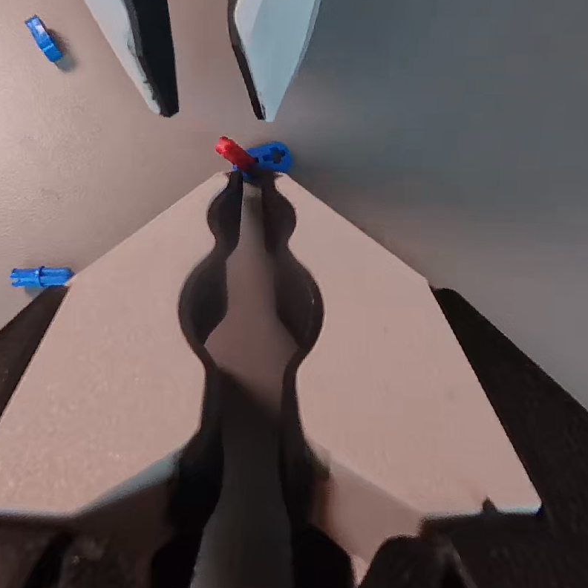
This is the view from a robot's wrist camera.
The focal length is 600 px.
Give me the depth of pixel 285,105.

158 mm.

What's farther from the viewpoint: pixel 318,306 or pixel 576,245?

Pixel 576,245.

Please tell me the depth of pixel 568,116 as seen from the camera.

150 mm.

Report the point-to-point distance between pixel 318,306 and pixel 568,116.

97 mm.

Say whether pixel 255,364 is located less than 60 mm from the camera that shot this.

Nope.

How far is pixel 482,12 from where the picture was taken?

157 mm.

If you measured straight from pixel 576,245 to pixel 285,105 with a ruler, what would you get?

80 mm.

